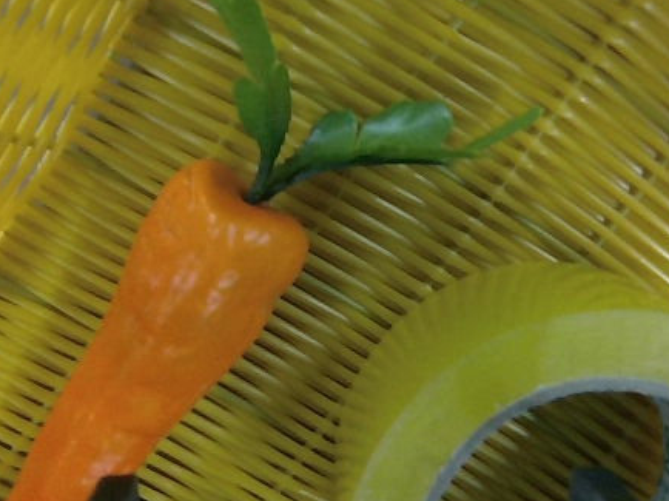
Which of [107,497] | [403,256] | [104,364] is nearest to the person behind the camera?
[107,497]

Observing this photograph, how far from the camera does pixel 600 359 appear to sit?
14.8 cm

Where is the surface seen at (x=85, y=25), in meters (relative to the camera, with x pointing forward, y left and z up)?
(0.168, 0.060, 0.055)

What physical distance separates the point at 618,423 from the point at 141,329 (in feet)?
0.444

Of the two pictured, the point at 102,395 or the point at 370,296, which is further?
the point at 370,296

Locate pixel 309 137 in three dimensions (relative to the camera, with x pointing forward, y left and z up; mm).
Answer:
(184, 7, 29)

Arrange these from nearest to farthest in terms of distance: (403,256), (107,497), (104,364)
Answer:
(107,497) → (104,364) → (403,256)

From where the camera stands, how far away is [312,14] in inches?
7.13

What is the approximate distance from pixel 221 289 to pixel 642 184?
4.55 inches

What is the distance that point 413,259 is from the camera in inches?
7.69

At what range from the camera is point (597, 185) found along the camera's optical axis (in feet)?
0.633

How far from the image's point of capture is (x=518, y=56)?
0.607 ft

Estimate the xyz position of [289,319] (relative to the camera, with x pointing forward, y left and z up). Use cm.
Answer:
(19.8, 1.3, -1.9)

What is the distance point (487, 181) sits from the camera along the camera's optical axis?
19.2cm

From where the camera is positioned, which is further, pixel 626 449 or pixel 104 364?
pixel 626 449

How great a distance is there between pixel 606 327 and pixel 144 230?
0.103 meters

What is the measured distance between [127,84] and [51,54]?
2.3cm

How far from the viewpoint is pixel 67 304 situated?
0.194 meters

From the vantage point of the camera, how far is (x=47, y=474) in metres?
0.179

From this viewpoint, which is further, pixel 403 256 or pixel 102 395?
pixel 403 256

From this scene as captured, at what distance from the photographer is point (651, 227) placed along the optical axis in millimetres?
196

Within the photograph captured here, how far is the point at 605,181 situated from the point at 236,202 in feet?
0.326

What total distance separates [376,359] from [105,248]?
79 millimetres
